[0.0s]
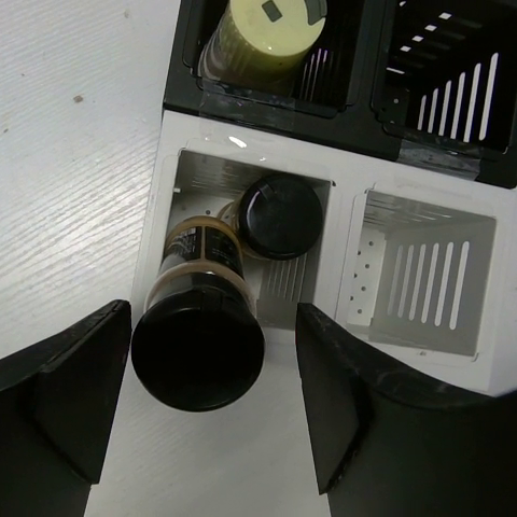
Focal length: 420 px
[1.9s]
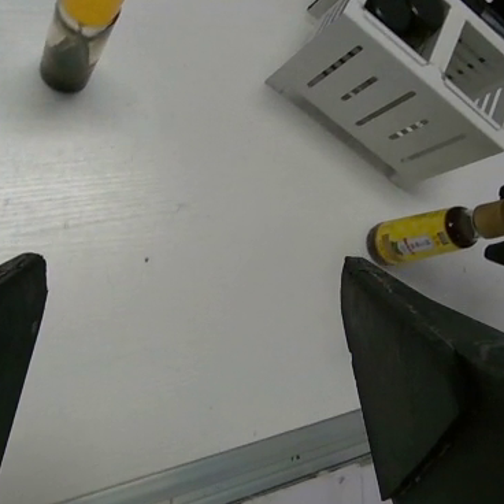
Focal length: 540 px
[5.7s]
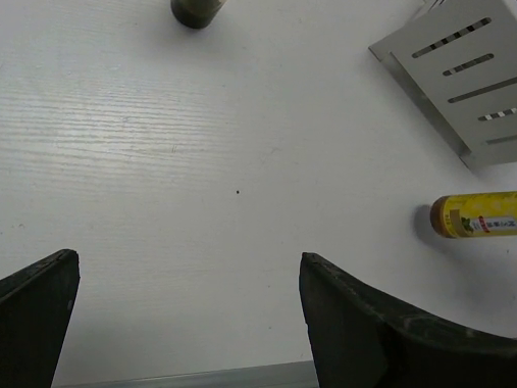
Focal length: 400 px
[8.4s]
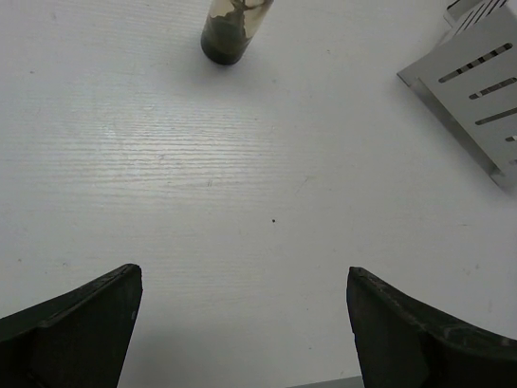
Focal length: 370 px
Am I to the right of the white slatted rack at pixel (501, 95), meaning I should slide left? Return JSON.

{"estimate": false}

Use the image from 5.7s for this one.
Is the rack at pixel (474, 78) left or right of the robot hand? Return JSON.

{"estimate": "right"}

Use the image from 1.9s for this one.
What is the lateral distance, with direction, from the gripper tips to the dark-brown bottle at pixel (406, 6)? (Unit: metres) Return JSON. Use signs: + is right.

{"right_m": 0.167}

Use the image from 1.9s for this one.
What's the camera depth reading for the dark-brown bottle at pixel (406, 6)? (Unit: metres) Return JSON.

{"estimate_m": 0.449}

